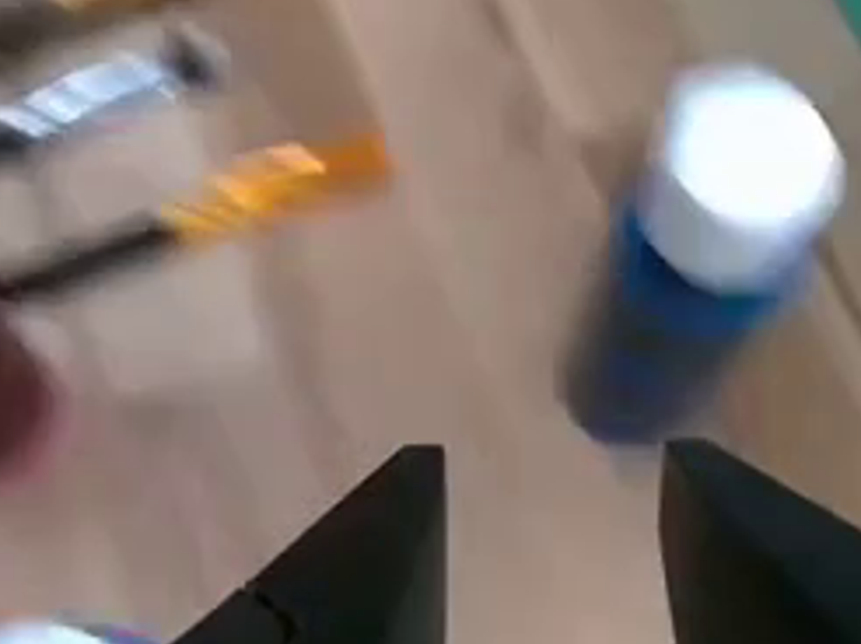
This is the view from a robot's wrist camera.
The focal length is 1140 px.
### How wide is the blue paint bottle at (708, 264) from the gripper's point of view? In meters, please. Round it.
0.03

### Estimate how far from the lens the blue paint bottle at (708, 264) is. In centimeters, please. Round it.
18

